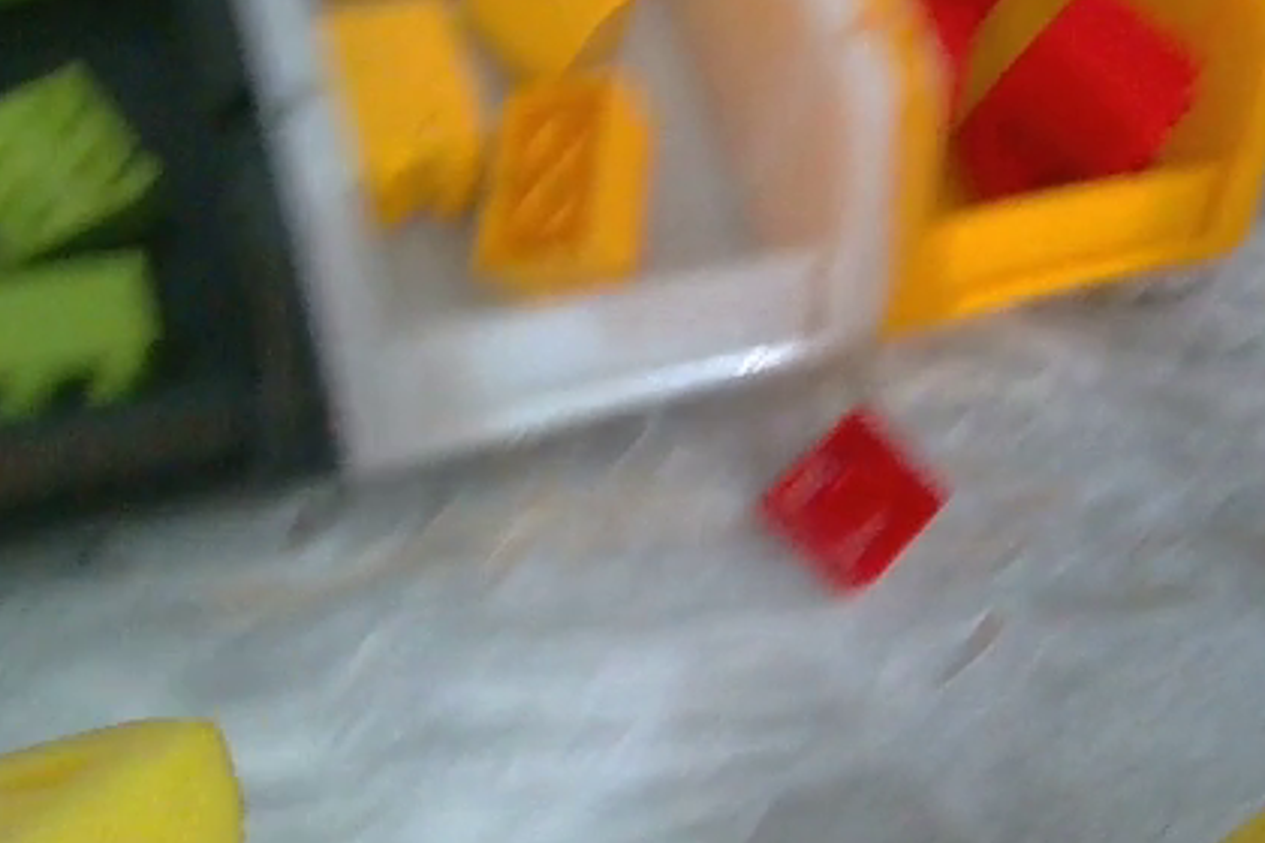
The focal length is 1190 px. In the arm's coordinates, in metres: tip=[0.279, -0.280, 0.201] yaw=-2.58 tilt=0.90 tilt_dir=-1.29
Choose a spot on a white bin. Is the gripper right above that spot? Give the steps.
White bin: pixel (579, 380)
Going straight down, the gripper lands at: (536, 829)
Gap right in the image ≈ -0.004 m
Gap up in the image ≈ 0.089 m
Image right, in the arm's axes = (cos(yaw), sin(yaw)) = (cos(-2.58), sin(-2.58)) = (-0.846, -0.533)
Image up, in the arm's axes = (-sin(yaw), cos(yaw)) = (0.533, -0.846)
Move = gap right × image right + gap up × image up = -0.004 × (-0.846, -0.533) + 0.089 × (0.533, -0.846) = (0.051, -0.073) m
Goal = tip + move = (0.279, -0.280) + (0.051, -0.073) = (0.330, -0.353) m
Length of the move = √(0.051² + (-0.073)²) = 0.089 m
Lined up (within 0.02 m)? 0.089 ≥ 0.02, so no
